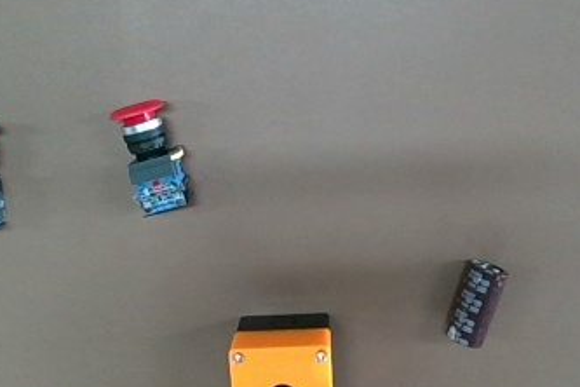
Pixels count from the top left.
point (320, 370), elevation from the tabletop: 59mm
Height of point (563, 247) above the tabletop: 0mm
